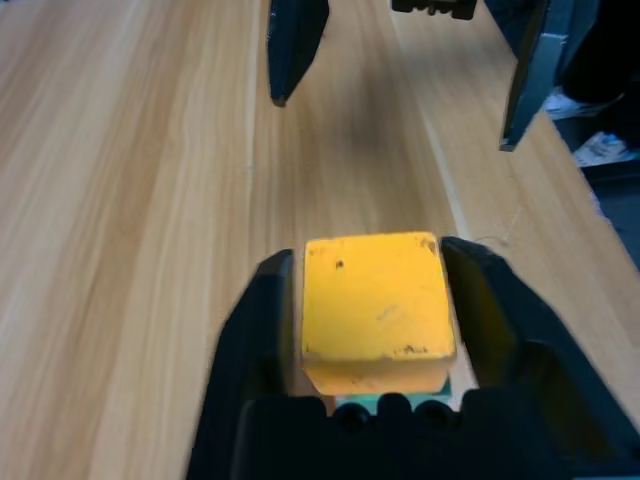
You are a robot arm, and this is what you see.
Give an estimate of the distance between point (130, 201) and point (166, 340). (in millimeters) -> Around 126 mm.
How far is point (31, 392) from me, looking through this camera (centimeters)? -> Point (31, 392) sits about 24 cm away.
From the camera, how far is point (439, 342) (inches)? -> 4 in or so.
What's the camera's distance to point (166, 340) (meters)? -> Depth: 0.24 m.
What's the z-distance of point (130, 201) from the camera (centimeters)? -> Roughly 31 cm.
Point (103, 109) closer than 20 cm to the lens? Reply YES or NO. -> NO.
